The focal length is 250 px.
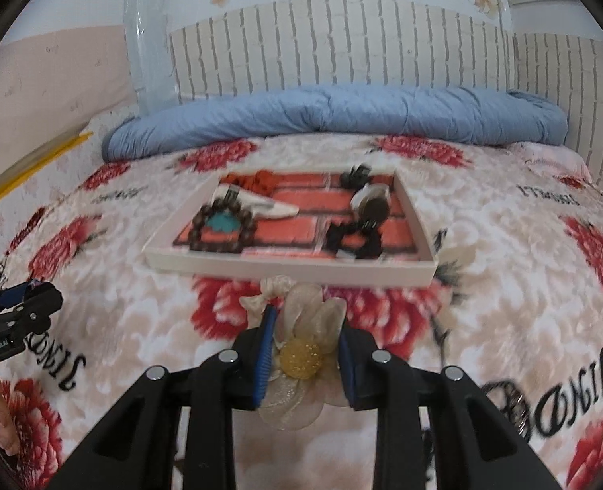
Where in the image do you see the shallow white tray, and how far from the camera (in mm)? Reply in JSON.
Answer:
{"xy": [295, 269], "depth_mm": 230}

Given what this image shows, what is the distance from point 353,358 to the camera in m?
0.078

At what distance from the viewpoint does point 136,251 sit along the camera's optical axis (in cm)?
30.1

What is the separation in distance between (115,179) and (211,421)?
0.978 meters

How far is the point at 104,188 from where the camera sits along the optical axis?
627 millimetres

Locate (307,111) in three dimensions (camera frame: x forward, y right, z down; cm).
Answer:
(68.1, 1.7, -41.4)

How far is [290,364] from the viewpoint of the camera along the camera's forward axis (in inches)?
3.71

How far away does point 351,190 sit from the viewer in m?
0.391

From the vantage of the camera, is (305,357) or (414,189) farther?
(414,189)

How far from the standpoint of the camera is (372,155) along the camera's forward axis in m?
0.526

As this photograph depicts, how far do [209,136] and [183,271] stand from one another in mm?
644

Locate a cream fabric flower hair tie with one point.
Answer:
(303, 335)

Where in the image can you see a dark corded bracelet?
(510, 403)

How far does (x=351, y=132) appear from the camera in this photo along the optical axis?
69.4cm

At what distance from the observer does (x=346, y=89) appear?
72.5cm

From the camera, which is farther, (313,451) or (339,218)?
(339,218)

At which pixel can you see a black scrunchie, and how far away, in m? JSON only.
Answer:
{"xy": [353, 238], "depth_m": 0.294}

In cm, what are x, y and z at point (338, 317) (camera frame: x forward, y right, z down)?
(10.5, 1.7, 3.2)

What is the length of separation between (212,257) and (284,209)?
0.127m

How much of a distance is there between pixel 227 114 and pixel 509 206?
0.828 m

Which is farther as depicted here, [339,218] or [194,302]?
[339,218]
